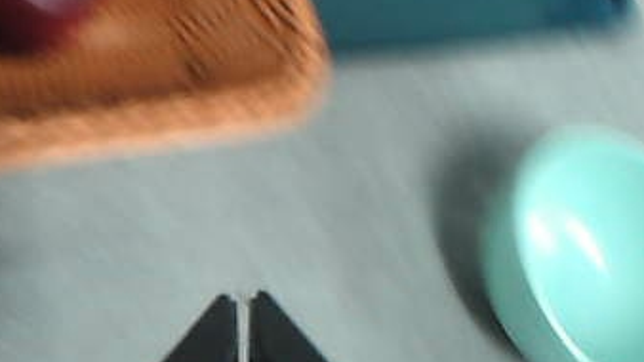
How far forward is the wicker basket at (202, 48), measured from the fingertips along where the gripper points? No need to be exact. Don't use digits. two hundred fifty-three millimetres
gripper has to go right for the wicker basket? no
